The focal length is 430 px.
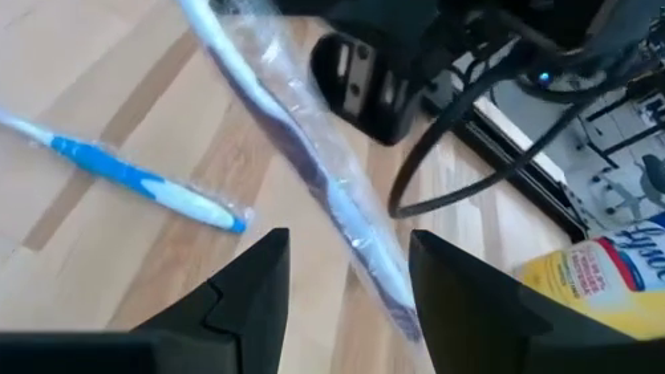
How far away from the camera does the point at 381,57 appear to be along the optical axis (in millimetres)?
185

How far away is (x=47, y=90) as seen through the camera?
0.231 m

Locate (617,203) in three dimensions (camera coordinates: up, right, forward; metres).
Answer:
(-0.165, 2.906, 4.538)

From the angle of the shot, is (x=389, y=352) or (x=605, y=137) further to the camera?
(x=605, y=137)

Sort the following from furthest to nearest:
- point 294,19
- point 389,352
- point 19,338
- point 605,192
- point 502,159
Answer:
point 605,192 → point 502,159 → point 294,19 → point 389,352 → point 19,338

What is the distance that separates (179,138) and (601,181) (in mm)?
5234

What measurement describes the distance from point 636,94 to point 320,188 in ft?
18.542

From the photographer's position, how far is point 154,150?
0.261m

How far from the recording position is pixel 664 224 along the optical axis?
15.39 inches

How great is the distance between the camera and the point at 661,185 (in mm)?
4007

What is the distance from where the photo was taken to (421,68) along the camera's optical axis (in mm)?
178

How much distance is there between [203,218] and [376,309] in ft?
0.489

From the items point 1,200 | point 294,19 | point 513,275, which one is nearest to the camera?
point 1,200

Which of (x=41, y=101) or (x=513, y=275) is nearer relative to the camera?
(x=41, y=101)

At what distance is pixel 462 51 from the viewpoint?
0.175 meters

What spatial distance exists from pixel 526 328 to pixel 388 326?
0.276 metres

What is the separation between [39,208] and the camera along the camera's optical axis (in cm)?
20.2

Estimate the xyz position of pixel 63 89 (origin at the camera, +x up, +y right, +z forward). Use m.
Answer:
(0.056, -0.156, 0.238)

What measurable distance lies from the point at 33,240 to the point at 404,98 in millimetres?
183

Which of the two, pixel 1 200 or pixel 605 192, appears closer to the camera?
pixel 1 200

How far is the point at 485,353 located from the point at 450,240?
15.13 inches

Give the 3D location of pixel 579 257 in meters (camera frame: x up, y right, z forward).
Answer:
(-0.069, 0.239, 0.433)

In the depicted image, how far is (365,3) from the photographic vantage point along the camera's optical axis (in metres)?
0.138
